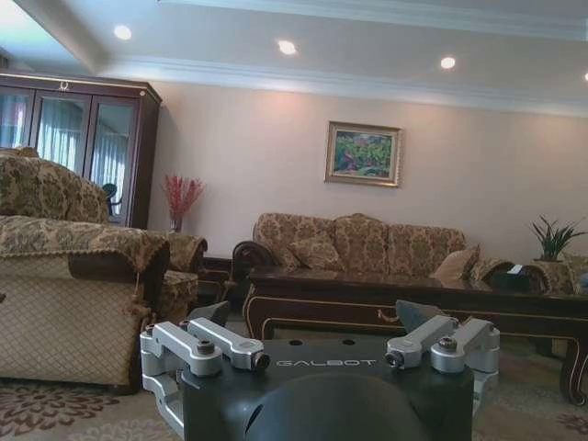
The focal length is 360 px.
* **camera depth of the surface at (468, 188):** 13.0 ft
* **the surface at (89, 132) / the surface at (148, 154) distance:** 1.8 ft
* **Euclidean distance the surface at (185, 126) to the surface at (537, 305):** 11.5 ft
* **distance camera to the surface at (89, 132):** 11.2 ft
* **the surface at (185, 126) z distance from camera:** 12.7 ft
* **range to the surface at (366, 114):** 13.0 ft
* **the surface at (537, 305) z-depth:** 5.7 ft
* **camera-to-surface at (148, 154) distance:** 12.0 ft
